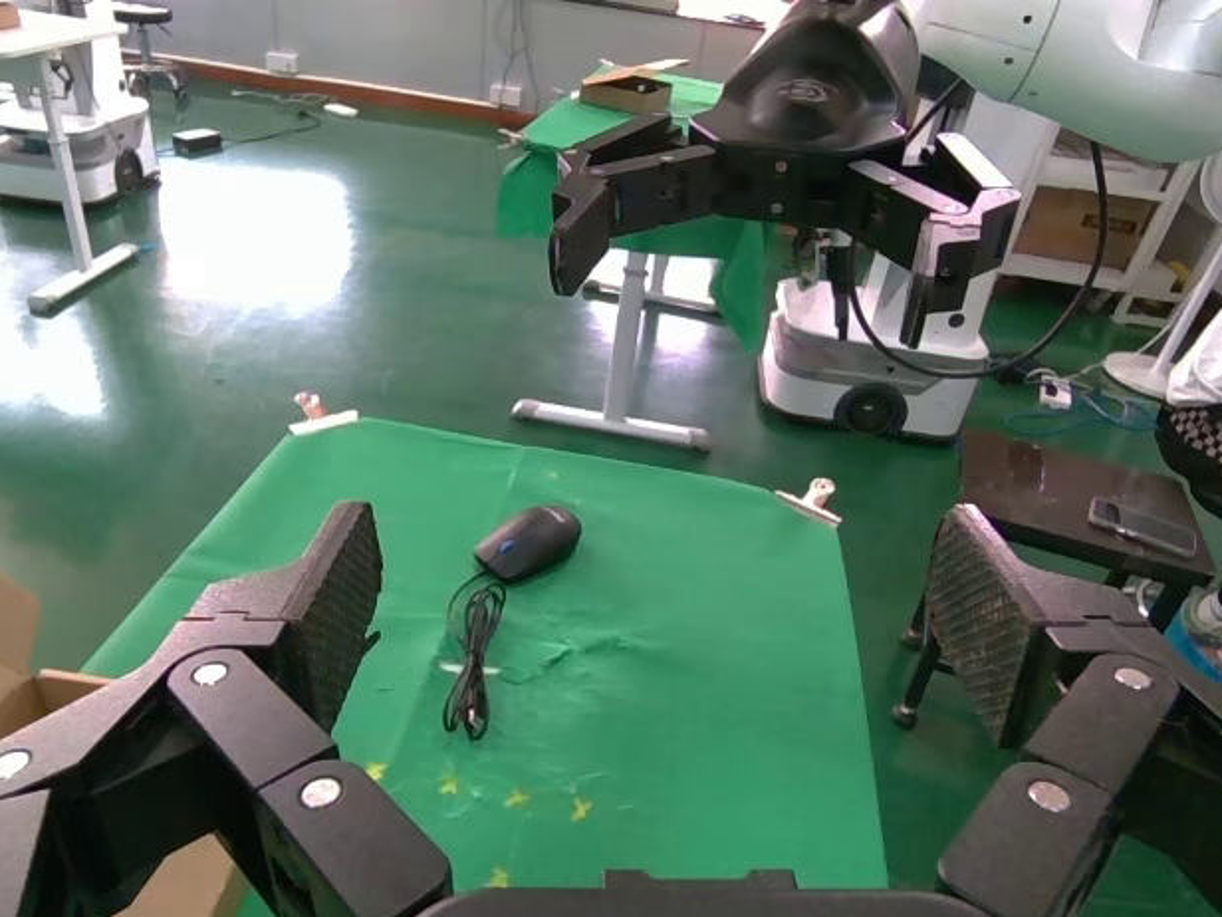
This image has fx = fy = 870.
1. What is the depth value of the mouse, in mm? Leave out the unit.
773
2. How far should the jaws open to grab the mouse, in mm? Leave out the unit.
58
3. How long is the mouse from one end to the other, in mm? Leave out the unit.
100
